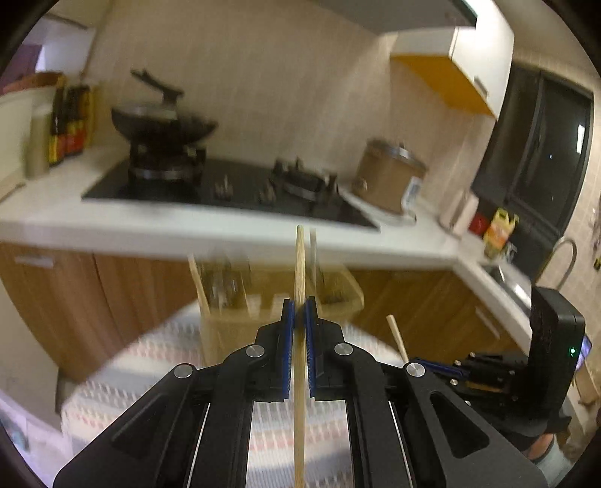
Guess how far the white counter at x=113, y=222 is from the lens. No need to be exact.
11 inches
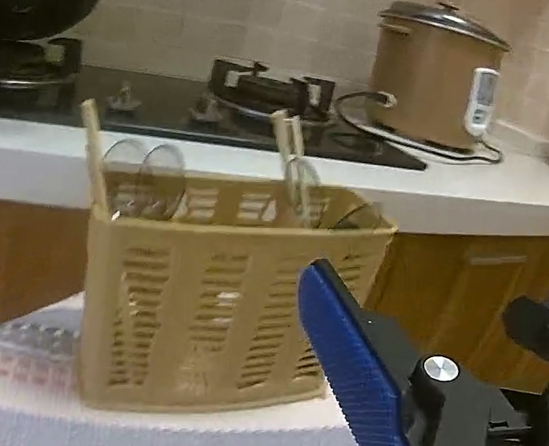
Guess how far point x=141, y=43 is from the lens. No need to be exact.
36 inches
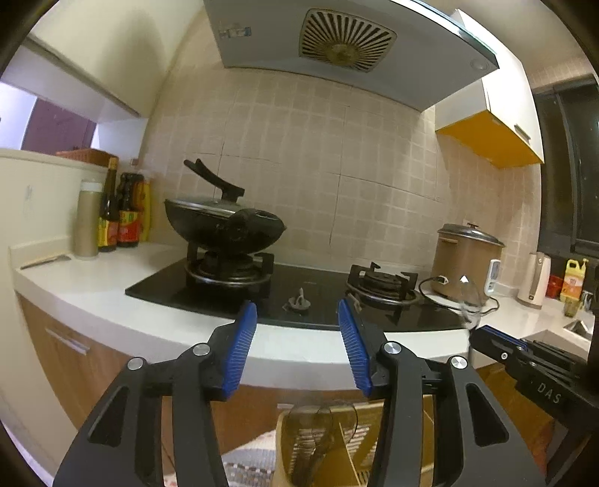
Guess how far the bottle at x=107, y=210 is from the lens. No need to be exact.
19 inches
